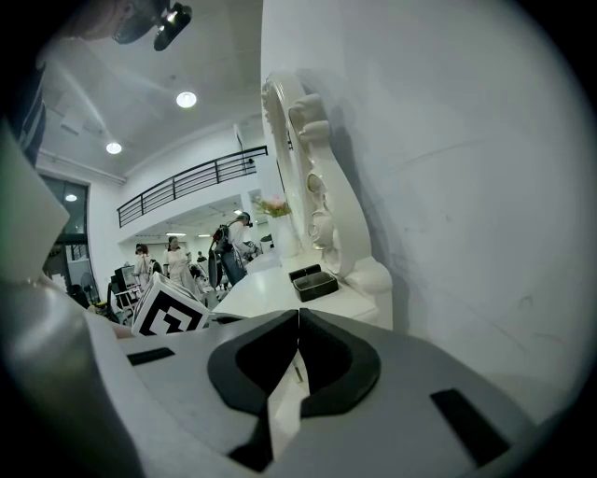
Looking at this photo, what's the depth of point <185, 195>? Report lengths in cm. Its depth is about 335.9 cm.
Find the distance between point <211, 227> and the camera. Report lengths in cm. Roughly 417.5 cm.
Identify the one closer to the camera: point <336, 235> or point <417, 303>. It's point <417, 303>.
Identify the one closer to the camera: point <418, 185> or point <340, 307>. Point <418, 185> is nearer.
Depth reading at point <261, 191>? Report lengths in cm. Its depth is about 150.9 cm.
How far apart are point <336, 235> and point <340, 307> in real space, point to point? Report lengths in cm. roughly 10.3 cm
